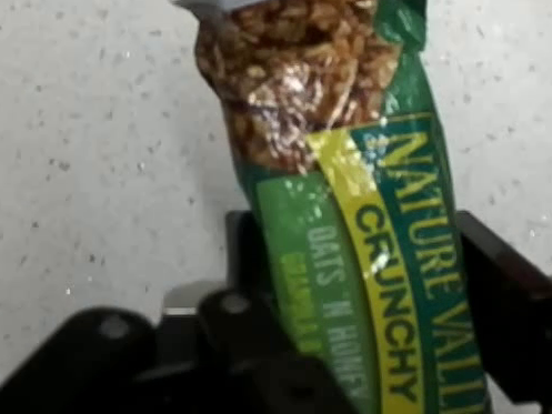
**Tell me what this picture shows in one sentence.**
A Nature Valley Crunchy Oats 'N Honey granola bar in a green wrapper is seen close up near black gripper fingers, against a pale speckled surface.

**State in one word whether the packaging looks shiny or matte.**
shiny

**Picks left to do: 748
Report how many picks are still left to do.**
748 picks

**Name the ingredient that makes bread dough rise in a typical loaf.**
yeast

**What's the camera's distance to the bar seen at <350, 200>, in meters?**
0.146m

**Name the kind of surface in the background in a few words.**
a white speckled surface

